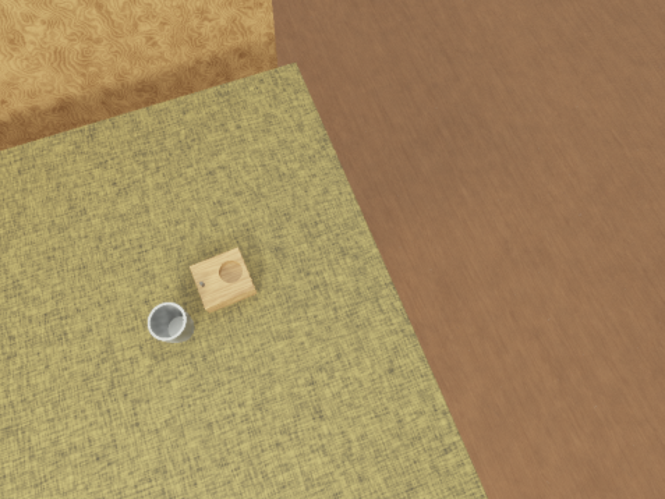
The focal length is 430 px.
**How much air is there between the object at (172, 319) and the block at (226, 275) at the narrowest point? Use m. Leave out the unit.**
0.02

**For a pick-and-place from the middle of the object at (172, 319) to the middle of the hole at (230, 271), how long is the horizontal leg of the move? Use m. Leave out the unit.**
0.11

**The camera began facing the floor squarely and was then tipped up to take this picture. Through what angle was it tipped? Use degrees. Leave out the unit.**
20

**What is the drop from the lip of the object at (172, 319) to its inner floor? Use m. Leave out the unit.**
0.06

